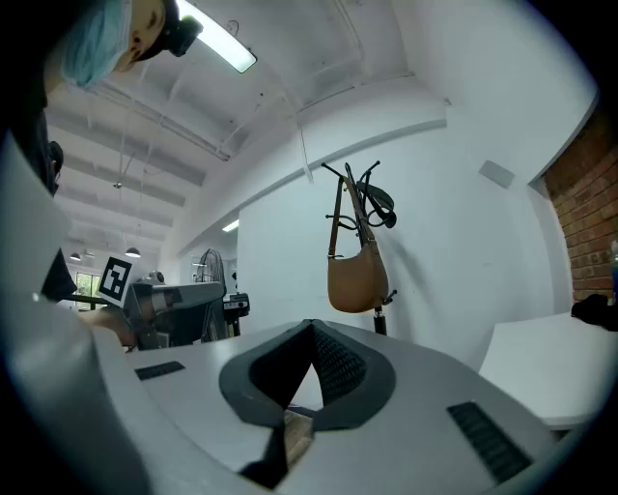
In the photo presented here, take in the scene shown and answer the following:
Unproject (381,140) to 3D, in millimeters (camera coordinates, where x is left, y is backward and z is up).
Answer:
(-554, -940, 850)

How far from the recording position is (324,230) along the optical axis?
1.06 m

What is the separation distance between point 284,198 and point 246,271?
2.704 feet

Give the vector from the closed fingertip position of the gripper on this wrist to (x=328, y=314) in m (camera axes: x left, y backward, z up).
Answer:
(-0.120, -0.823, -0.399)

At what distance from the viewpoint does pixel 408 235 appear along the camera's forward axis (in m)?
0.78

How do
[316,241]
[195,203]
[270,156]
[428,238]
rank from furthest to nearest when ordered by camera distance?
[195,203] → [270,156] → [316,241] → [428,238]

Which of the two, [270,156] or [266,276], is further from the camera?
[270,156]

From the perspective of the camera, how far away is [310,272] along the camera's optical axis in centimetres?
105.7

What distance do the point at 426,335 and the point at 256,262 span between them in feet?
4.74

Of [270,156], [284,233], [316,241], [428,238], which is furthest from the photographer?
[270,156]

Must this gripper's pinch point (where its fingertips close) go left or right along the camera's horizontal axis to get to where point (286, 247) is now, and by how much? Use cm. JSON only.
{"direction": "left", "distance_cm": 20.9}

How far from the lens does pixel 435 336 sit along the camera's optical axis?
592mm

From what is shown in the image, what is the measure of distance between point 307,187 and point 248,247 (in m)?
0.86

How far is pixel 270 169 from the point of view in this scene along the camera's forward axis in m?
1.45

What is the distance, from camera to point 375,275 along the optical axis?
0.47 meters

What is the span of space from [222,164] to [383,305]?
3.18 metres

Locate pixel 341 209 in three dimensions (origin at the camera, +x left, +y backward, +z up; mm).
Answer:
(-211, -1021, 277)

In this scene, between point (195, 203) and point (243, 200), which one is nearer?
point (243, 200)

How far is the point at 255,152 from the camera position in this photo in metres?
1.72

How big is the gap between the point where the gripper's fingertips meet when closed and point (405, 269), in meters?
0.85

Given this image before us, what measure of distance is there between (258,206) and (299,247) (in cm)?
75.7

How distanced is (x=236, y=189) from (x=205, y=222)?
96.1 cm

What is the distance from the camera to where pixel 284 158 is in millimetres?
1378

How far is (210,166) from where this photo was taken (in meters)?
2.38

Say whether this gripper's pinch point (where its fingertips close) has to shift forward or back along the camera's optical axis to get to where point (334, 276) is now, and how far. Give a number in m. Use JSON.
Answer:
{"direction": "forward", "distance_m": 0.506}

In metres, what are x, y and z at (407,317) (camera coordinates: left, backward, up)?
(-0.541, -0.699, -0.399)
